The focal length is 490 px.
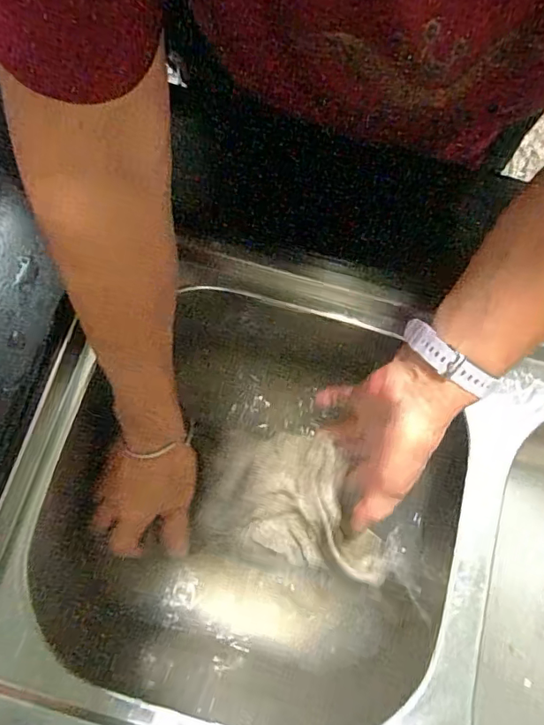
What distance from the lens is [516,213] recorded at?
1.015 feet

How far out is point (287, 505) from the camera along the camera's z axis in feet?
1.478

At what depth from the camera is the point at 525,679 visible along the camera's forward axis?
20.20 inches

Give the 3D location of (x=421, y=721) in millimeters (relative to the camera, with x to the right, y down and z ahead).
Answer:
(102, 245, 336)

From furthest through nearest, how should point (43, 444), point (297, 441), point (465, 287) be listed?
point (297, 441), point (43, 444), point (465, 287)

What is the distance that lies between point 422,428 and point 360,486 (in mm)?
113

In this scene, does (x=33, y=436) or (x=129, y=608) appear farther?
(x=129, y=608)

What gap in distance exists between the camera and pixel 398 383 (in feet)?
1.157

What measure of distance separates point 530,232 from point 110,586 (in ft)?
1.377

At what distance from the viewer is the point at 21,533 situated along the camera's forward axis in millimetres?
354

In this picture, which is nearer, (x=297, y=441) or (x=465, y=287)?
(x=465, y=287)

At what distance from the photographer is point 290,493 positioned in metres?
0.451

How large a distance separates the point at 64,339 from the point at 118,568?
208 mm

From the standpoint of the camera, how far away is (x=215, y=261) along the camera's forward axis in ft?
1.536

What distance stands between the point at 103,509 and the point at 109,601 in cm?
7.7

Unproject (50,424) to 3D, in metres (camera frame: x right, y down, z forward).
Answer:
(-0.166, 0.047, 0.368)

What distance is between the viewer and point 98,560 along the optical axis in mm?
425

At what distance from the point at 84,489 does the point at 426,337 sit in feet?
1.032

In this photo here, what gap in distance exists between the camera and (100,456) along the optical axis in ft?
1.466

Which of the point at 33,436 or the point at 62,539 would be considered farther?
the point at 62,539

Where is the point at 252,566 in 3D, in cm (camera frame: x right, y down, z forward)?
(-1.9, 19.2, 46.1)

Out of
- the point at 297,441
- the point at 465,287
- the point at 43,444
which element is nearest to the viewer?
the point at 465,287

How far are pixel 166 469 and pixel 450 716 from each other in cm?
27.6
